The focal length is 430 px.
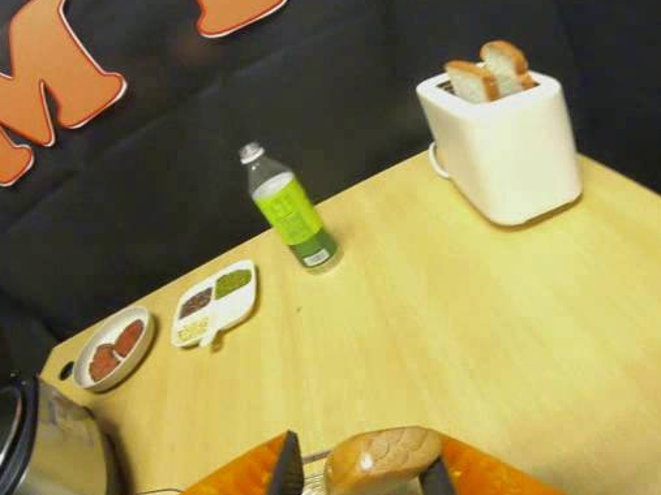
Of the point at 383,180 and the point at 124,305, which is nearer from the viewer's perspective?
the point at 383,180

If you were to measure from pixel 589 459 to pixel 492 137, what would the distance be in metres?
0.322

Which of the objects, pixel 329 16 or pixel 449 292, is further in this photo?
pixel 329 16

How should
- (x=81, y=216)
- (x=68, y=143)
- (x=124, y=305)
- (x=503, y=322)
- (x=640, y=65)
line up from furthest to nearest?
1. (x=124, y=305)
2. (x=81, y=216)
3. (x=68, y=143)
4. (x=640, y=65)
5. (x=503, y=322)

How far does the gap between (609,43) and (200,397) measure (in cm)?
90.6

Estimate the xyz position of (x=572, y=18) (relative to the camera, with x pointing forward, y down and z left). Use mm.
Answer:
(550, -476, -433)

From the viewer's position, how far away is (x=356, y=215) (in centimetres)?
66.3

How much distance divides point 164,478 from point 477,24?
2.963 feet

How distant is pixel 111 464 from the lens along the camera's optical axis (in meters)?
0.374

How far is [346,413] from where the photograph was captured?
1.148 feet

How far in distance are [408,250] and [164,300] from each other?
499mm

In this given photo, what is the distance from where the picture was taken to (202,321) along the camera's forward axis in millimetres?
598

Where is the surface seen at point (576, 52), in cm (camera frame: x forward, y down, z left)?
(60.1, -42.1, -45.8)

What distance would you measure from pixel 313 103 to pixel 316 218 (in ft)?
0.907

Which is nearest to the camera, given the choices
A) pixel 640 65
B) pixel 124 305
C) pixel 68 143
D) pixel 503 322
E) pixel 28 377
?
pixel 503 322

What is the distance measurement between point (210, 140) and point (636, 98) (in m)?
0.782

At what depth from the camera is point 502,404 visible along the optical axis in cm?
27.8

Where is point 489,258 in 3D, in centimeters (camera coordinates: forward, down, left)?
(42.4, 1.3, -17.0)

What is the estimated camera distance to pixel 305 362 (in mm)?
435

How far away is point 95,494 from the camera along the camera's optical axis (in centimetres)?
30.4

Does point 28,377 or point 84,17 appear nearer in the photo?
point 28,377

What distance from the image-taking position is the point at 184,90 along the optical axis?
25.06 inches

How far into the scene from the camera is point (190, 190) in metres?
0.746
